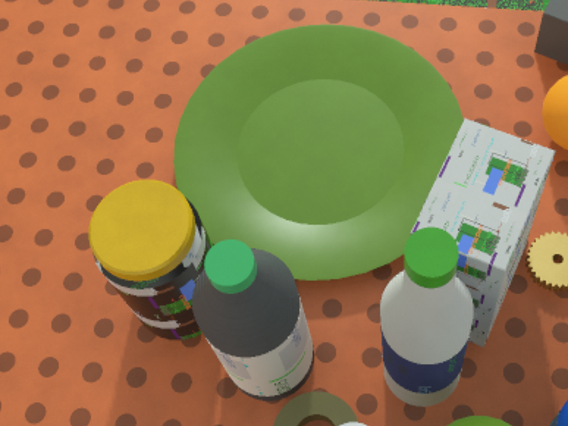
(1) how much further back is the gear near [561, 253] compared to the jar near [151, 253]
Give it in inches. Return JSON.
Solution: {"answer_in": 4.0}
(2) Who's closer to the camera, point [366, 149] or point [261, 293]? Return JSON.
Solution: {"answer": "point [261, 293]"}
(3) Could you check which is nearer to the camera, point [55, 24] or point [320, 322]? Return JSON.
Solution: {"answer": "point [320, 322]"}
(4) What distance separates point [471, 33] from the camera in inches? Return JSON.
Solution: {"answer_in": 32.4}
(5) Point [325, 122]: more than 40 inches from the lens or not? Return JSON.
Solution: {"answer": false}
